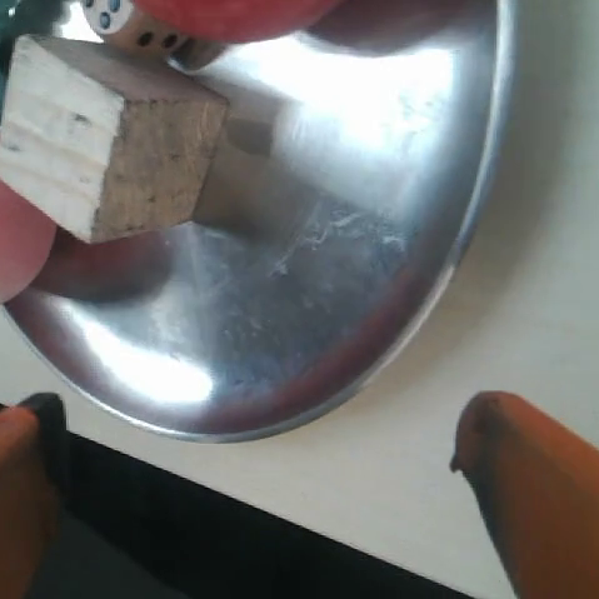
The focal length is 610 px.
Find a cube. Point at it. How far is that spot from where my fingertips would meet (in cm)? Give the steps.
Where the fingertips would meet: at (275, 437), depth ≈ 12.0 cm
Cube: at (104, 139), depth ≈ 18.7 cm
Forward = object depth - fingertip depth = 18.7 - 12.0 = 6.7 cm
Right of the fingertips ≈ -5.2 cm
Down from the fingertips ≈ -7.3 cm
Distance = √(forward² + right² + down²) = √(6.7² + (-5.2)² + (-7.3)²) = 11.2 cm
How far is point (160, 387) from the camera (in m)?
0.259
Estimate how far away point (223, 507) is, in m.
0.267
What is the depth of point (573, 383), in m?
0.177
